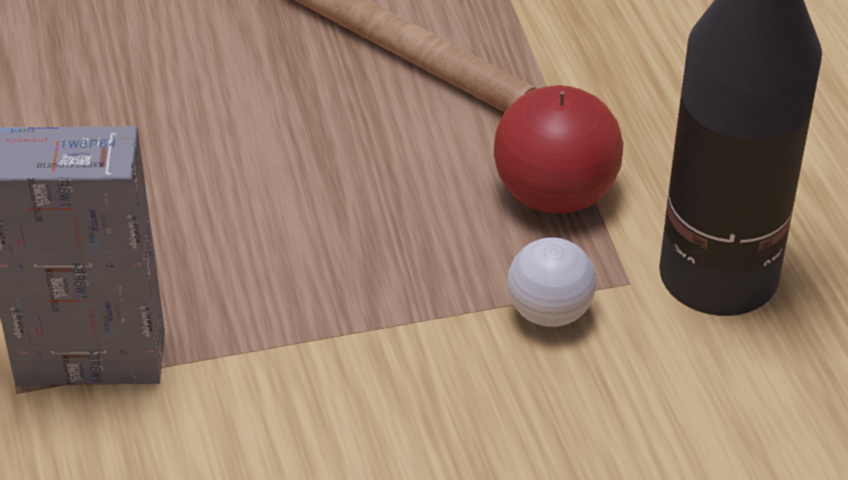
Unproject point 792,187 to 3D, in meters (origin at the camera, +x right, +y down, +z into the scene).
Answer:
(0.217, -0.031, 1.196)

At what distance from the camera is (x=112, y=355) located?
119.6 cm

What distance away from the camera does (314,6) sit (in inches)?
56.70

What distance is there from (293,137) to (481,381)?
0.245 metres

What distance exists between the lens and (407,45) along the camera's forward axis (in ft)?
4.595

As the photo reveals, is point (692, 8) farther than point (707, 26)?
Yes

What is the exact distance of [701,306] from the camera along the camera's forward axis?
125.5 cm

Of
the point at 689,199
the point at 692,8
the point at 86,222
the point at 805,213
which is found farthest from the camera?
the point at 692,8

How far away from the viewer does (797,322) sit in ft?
4.111

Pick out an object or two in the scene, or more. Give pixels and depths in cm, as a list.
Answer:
- box [78, 258]: 113.5 cm

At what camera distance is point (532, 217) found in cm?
131.4

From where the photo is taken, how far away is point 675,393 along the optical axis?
1.214 m

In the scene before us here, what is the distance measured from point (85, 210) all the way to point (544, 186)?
30.8cm

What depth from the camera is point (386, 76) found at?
140.8 centimetres

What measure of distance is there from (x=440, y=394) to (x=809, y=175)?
1.013ft

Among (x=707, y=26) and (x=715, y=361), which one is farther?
(x=715, y=361)

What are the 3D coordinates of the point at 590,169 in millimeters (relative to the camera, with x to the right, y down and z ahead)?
(104, -44, 1268)

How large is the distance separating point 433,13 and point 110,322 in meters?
0.398
